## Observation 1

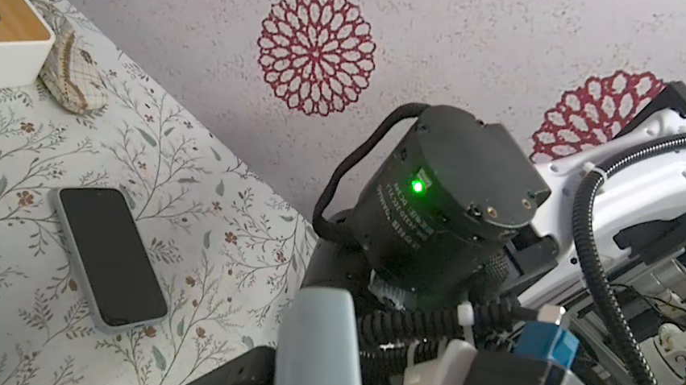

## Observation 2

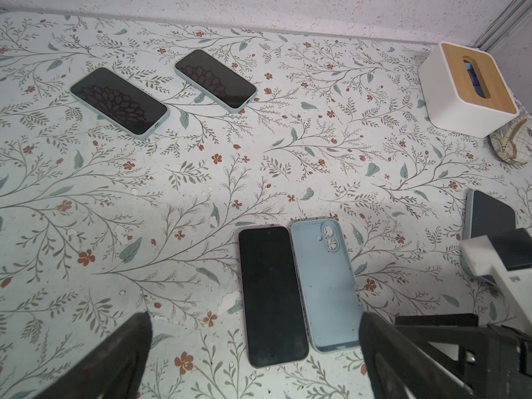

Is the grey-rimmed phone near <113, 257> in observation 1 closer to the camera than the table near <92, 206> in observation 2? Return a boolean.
False

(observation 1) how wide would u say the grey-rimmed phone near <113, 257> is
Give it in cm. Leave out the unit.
7.3

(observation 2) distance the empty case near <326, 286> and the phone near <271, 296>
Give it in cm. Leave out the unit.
7.7

